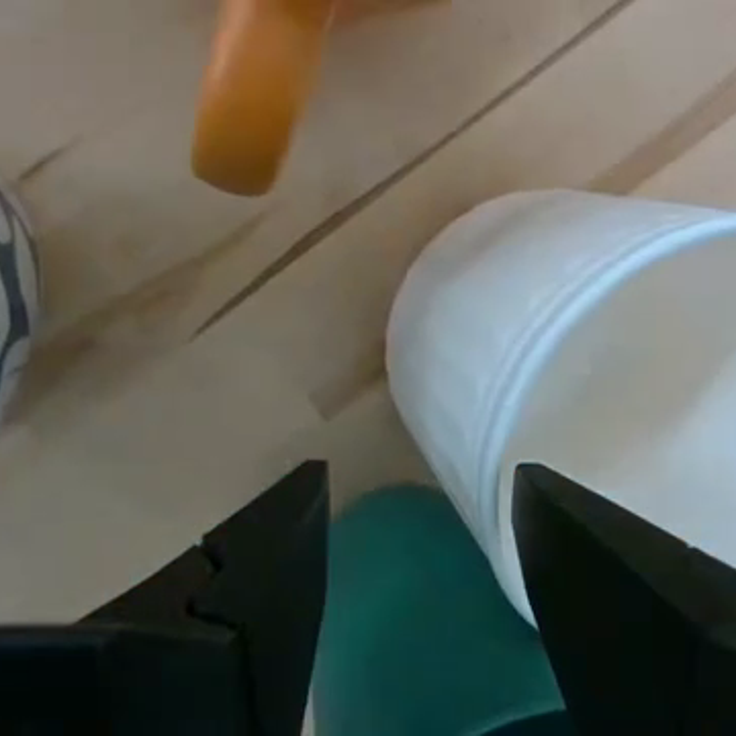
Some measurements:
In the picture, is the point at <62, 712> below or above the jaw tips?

below

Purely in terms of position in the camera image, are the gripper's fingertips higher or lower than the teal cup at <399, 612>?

higher

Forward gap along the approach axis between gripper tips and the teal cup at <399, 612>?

3.1 cm

